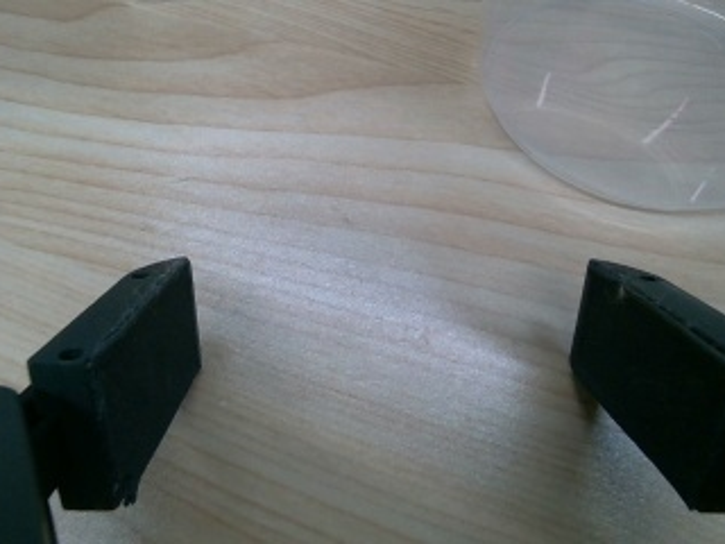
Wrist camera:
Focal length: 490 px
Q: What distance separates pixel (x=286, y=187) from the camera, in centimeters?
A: Its depth is about 12.2 cm.
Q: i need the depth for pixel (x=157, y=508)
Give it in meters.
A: 0.088 m, roughly.
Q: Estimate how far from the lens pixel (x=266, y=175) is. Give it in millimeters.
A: Depth: 123 mm.
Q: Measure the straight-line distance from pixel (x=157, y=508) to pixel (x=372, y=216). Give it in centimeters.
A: Close to 7.6 cm.
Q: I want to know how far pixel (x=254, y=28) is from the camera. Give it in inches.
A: I'd estimate 5.8 in.
